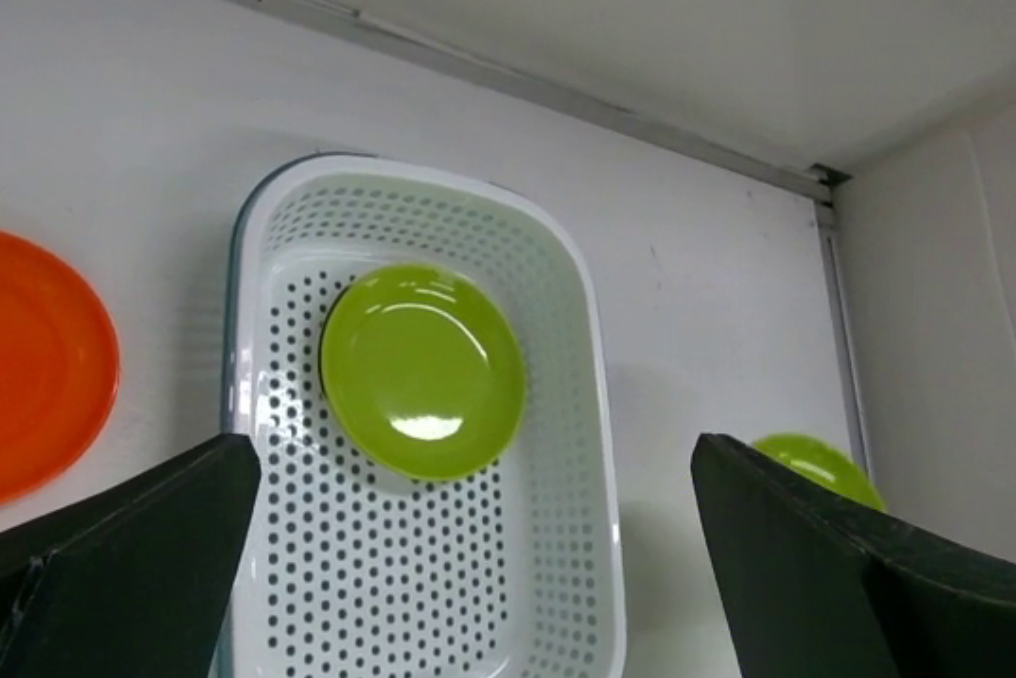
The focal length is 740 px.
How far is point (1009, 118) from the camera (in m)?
0.740
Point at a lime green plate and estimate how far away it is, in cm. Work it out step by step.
Position in the image: (422, 368)
Edge pixels: (344, 293), (500, 450)
Span in pixels = sqrt((500 - 344)^2 + (450 - 293)^2) = 221 px
Actual span: about 14.8 cm
Depth = focal length * actual span / span in pixels = 740 * 14.8 / 221 = 49.6 cm
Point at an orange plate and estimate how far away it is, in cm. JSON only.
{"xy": [0, 338], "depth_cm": 39.5}
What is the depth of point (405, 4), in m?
0.579
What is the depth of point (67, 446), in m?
0.396
